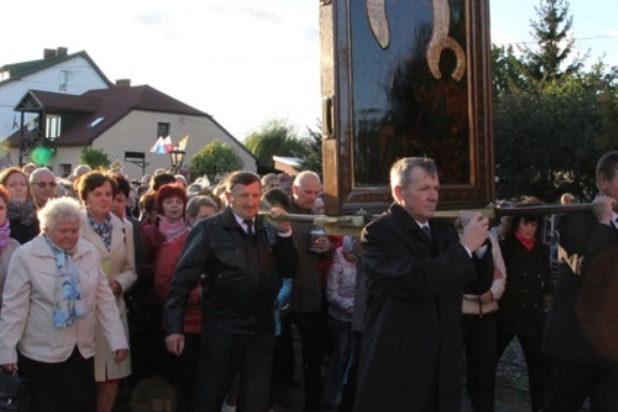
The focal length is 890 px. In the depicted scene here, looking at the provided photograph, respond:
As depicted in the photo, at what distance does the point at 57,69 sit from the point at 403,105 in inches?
2353

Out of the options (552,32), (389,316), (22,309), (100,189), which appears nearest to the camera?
(389,316)

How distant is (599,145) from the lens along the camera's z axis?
25692mm

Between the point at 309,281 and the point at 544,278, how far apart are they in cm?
196

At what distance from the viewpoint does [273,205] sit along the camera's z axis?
6.50 meters

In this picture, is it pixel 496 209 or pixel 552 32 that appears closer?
pixel 496 209

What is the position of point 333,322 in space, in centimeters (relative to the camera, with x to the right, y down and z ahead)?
(21, 95, 728)

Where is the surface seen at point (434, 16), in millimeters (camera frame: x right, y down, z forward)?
(725, -1089, 5131)

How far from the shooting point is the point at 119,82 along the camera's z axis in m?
59.1

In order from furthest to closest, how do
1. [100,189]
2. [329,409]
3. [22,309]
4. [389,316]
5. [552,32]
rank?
[552,32] → [329,409] → [100,189] → [22,309] → [389,316]

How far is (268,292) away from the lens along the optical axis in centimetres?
594

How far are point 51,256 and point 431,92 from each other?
2467mm

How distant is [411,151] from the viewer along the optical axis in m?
5.04

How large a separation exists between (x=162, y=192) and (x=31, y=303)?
2.13 m

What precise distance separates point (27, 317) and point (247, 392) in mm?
1471

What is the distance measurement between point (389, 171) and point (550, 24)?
43400 mm

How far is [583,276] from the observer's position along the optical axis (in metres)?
5.00

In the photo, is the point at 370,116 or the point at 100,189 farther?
the point at 100,189

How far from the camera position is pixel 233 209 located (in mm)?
6007

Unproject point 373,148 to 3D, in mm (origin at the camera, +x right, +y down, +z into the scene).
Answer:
(353, -316, 4872)

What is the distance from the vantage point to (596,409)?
501cm

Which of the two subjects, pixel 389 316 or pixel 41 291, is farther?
pixel 41 291

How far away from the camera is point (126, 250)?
665 cm
